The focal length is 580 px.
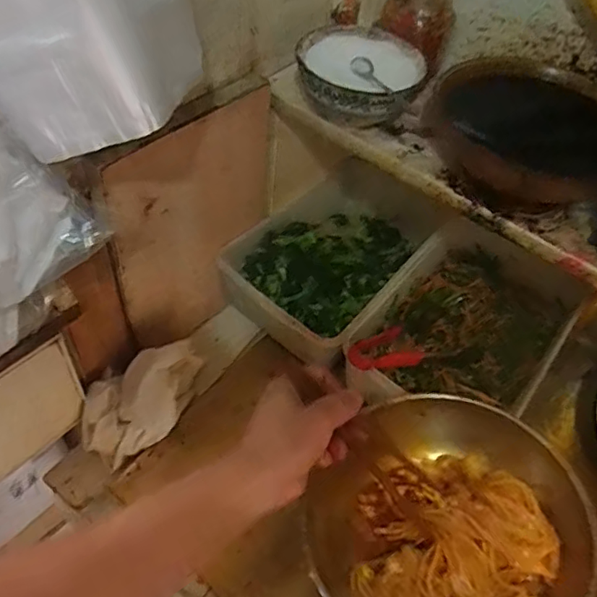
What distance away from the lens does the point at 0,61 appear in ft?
1.245

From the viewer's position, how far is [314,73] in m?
0.610

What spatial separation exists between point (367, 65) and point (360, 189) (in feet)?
1.056

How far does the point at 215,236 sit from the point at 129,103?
1.068 ft

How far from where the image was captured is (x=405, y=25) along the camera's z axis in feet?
2.189

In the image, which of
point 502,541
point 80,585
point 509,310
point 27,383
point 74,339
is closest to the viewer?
point 80,585

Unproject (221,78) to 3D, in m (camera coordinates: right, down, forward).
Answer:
(-0.085, -0.244, 0.639)

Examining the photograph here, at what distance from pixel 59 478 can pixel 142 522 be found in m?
0.374

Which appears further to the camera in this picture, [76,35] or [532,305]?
[532,305]

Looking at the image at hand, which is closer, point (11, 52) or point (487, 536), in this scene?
point (11, 52)

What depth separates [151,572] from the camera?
0.362 meters

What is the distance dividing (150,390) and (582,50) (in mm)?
614

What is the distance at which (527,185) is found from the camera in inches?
20.97

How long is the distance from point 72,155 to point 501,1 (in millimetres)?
525

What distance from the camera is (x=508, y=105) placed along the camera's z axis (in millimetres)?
811

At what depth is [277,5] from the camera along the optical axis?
639 mm

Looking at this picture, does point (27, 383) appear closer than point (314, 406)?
No

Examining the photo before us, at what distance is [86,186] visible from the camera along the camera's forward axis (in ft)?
1.798

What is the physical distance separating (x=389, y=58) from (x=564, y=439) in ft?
1.802

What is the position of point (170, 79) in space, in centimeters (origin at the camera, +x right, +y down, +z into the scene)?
(-10.1, -17.3, 45.6)

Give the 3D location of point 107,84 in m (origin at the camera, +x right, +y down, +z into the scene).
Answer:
(-0.136, -0.153, 0.410)

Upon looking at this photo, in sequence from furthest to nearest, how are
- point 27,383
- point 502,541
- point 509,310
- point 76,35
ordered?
point 509,310 → point 27,383 → point 502,541 → point 76,35

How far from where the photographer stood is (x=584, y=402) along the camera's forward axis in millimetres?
803
